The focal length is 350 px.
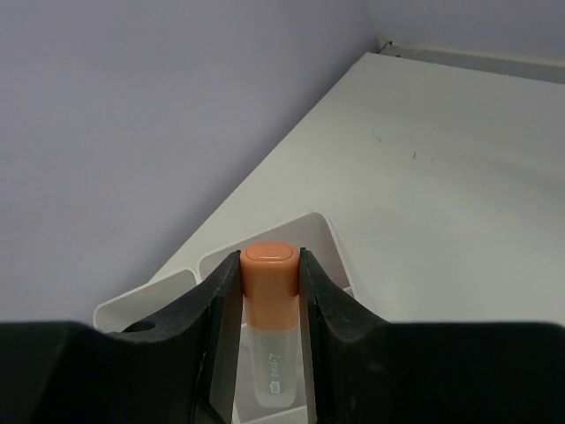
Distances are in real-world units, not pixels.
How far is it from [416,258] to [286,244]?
21.1cm

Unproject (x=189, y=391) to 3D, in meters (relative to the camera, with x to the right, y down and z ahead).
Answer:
(-0.017, 0.032, 0.062)

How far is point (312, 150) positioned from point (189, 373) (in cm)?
41.6

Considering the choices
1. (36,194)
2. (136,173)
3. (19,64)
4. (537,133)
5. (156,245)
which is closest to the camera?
(19,64)

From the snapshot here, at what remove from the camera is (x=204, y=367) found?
0.07m

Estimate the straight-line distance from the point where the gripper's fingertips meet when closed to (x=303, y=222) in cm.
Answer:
8.0

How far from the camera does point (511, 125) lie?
1.140ft

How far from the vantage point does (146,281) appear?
1.580ft

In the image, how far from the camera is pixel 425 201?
1.126ft

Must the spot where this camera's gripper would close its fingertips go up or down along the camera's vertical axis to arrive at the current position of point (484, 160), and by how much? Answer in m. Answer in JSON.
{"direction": "up", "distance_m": 0.072}

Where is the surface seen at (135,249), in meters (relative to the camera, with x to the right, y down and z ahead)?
(-0.193, 0.045, 0.452)

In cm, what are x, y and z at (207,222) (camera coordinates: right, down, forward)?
(-10.4, 1.0, 47.1)

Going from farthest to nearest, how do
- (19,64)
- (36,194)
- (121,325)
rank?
1. (36,194)
2. (19,64)
3. (121,325)

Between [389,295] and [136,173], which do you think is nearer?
[389,295]

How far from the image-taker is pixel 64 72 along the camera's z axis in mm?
328

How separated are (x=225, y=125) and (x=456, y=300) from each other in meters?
0.34

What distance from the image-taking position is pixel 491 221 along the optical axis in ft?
1.00

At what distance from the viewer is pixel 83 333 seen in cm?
3.6

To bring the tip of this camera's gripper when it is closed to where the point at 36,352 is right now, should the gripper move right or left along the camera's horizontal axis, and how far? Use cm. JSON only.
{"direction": "left", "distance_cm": 1.8}

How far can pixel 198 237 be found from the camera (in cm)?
46.2

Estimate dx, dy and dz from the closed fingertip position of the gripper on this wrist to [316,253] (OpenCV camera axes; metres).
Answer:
(0.028, 0.008, 0.099)

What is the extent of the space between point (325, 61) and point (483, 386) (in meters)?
0.55

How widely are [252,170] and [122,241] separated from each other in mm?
203

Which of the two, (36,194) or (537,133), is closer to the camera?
(537,133)

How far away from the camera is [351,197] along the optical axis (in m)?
0.39

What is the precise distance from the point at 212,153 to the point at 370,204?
0.22m
